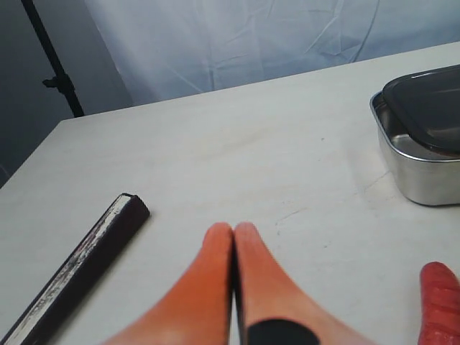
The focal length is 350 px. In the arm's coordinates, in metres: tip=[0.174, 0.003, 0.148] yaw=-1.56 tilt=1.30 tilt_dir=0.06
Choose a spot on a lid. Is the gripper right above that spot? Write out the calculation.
Lid: pixel (424, 98)
Going straight down, the gripper lands: below the picture
Gap right in the picture ≈ 0.182 m
Gap up in the picture ≈ 0.249 m
Picture right, in the arm's axes = (cos(yaw), sin(yaw)) = (cos(-1.56), sin(-1.56)) = (0.011, -1.000)
Picture up, in the arm's axes = (-sin(yaw), cos(yaw)) = (1.000, 0.011)
Move = gap right × picture right + gap up × picture up = 0.182 × (0.011, -1.000) + 0.249 × (1.000, 0.011) = (0.251, -0.179) m
Target = tip + move = (0.174, 0.003) + (0.251, -0.179) = (0.425, -0.176) m
Length of the move = √(0.251² + (-0.179)²) = 0.308 m
Lined up (within 0.02 m)? 0.308 ≥ 0.02, so no
